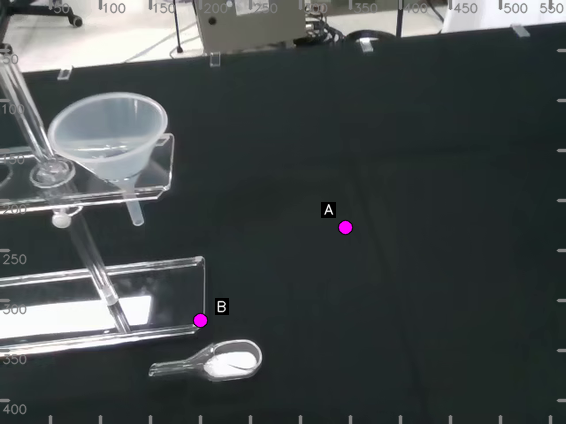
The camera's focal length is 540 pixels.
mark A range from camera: 25.6 in
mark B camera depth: 22.1 in
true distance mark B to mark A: 8.1 in
